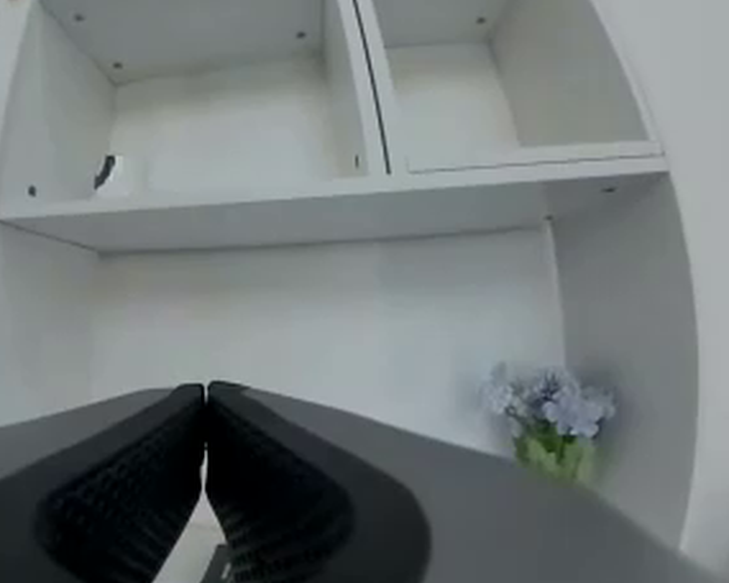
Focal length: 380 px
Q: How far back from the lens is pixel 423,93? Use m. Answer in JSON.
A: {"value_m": 0.602}
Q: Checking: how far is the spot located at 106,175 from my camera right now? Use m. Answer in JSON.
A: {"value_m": 0.394}
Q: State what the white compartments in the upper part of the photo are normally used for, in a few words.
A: Storing or displaying things
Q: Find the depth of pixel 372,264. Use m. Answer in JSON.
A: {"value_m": 0.571}
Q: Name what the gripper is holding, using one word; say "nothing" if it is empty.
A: Nothing
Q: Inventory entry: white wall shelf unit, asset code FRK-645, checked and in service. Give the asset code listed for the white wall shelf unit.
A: FRK-645
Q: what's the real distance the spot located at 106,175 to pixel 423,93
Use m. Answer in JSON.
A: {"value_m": 0.510}
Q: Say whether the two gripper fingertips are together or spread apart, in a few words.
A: Together, tips touching
